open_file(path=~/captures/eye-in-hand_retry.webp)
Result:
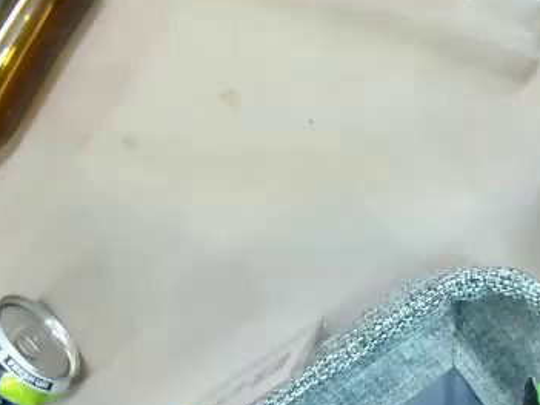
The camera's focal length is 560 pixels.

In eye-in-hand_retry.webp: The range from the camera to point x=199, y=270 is 264 millimetres.
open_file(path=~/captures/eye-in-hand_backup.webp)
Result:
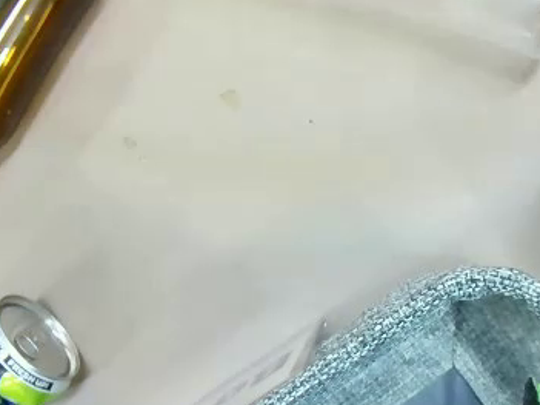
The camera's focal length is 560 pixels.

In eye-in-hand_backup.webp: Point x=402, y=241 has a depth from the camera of 240 millimetres.
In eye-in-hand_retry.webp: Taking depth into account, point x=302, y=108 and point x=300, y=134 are 13 millimetres apart.
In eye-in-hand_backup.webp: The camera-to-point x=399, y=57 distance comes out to 257 millimetres.
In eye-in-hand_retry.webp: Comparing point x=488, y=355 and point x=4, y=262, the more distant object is point x=4, y=262.
